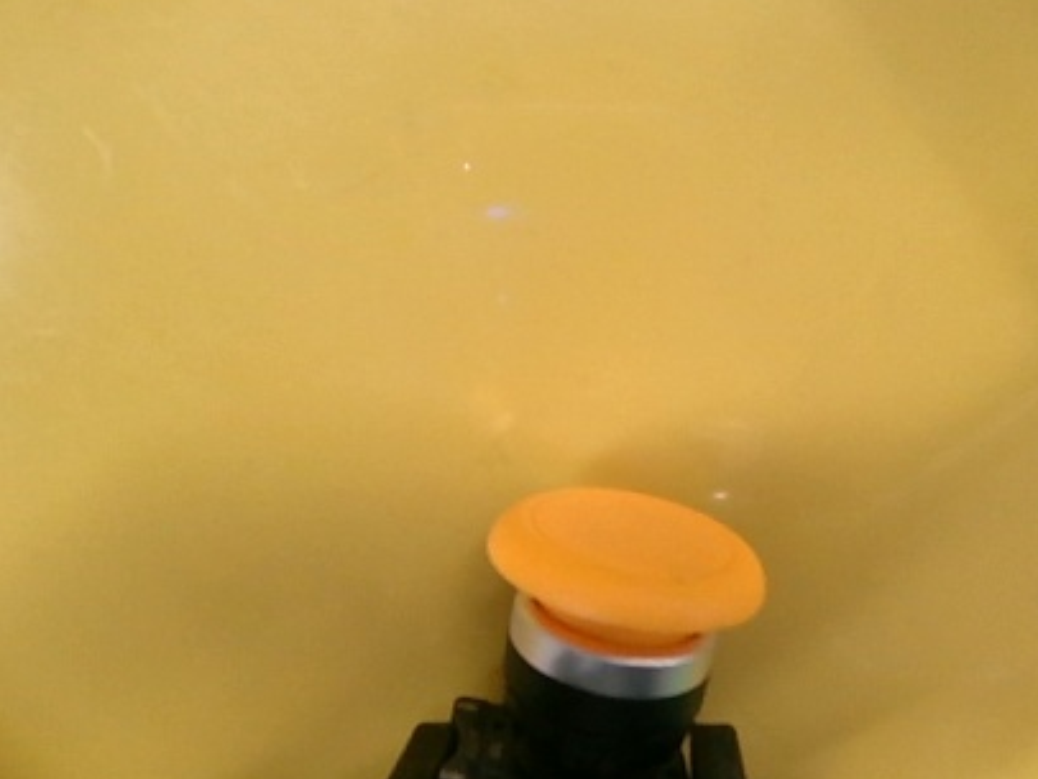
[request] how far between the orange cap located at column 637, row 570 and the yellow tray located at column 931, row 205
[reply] The distance is about 7.4 cm.
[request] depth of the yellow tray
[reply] The depth is 15.3 cm.
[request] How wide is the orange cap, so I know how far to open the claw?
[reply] Close to 3.6 cm.
